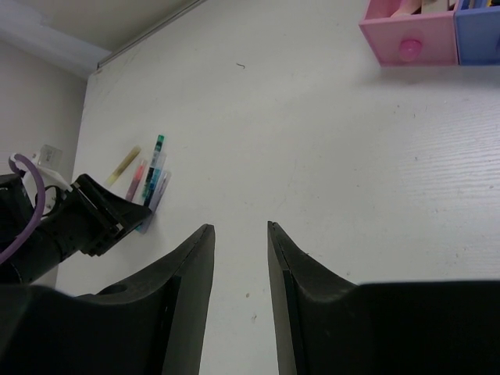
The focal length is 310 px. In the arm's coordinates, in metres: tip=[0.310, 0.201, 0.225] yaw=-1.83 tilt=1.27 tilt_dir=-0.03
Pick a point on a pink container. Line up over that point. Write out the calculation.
Pink container: pixel (417, 39)
Where the gripper would land: (369, 259)
Offset right in the image ≈ 0.083 m
Offset up in the image ≈ 0.180 m
Image right, in the arm's axes = (cos(yaw), sin(yaw)) = (cos(-1.83), sin(-1.83)) = (-0.256, -0.967)
Image up, in the arm's axes = (-sin(yaw), cos(yaw)) = (0.967, -0.256)
Move = offset right × image right + offset up × image up = 0.083 × (-0.256, -0.967) + 0.180 × (0.967, -0.256) = (0.153, -0.126) m
Target = tip + move = (0.310, 0.201) + (0.153, -0.126) = (0.463, 0.075) m
Length of the move = √(0.153² + (-0.126)²) = 0.198 m
Lined up before moving (within 0.02 m)? 0.198 ≥ 0.02, so no
